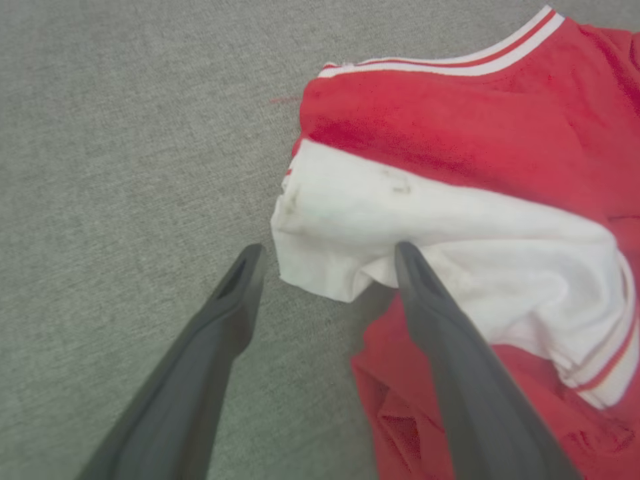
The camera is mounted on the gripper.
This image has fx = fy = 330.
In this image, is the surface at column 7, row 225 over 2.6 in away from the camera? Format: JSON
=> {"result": true}
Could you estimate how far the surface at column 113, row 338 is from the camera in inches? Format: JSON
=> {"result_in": 4.9}
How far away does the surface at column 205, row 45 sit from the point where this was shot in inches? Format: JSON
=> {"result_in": 6.6}
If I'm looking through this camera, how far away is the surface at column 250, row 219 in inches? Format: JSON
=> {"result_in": 5.5}
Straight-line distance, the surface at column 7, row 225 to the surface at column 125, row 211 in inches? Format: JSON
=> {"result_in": 1.8}
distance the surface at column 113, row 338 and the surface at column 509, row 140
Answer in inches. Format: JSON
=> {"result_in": 6.6}
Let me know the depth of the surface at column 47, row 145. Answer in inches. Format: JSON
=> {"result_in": 5.7}
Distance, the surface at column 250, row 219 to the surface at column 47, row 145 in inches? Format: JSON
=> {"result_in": 3.8}
